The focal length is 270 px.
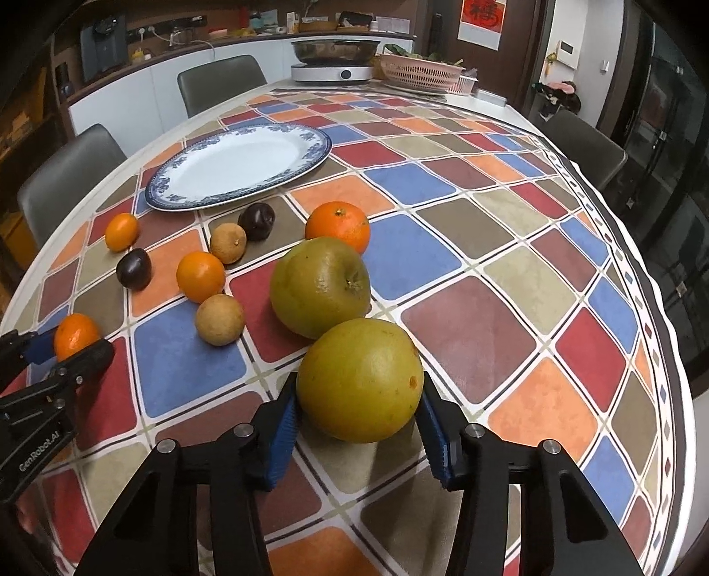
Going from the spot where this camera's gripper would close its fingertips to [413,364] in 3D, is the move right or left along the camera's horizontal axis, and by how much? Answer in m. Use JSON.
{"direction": "right", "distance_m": 0.017}

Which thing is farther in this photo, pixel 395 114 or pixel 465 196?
pixel 395 114

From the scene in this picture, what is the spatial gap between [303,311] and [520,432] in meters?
0.126

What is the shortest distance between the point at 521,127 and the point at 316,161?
64.0cm

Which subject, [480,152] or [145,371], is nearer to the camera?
[145,371]

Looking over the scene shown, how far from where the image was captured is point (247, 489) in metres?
0.053

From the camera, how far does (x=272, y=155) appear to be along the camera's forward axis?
261 millimetres

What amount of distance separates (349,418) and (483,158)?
36.7 centimetres

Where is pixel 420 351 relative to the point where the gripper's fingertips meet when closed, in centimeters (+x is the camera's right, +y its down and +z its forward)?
(3.2, -1.2, 1.1)

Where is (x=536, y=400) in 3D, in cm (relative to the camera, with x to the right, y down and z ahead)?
(10.1, 5.4, 12.5)

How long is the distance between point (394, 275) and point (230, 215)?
0.473 feet

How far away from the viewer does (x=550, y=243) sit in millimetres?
209

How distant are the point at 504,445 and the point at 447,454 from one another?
0.059ft

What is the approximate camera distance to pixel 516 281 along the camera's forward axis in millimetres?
176

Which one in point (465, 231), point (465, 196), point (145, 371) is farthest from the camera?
point (465, 196)

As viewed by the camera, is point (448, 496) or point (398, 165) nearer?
point (448, 496)

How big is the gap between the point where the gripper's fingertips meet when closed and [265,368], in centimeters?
4.8

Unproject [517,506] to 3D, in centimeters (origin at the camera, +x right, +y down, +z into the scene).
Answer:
(7.8, 9.9, 9.0)

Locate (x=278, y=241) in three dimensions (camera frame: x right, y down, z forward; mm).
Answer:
(-56, -45, 183)

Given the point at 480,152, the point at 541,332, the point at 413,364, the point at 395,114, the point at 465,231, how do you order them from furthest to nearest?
the point at 395,114 > the point at 480,152 > the point at 465,231 > the point at 541,332 > the point at 413,364

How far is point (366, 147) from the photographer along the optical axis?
0.286 metres

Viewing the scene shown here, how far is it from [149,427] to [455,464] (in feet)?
0.478

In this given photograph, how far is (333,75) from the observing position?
20.91 inches

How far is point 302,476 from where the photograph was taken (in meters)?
0.101

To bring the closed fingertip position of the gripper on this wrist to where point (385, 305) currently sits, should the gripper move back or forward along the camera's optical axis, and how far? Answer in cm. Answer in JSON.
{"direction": "forward", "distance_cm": 2.7}

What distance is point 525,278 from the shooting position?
0.584 ft

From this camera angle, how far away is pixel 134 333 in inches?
5.26
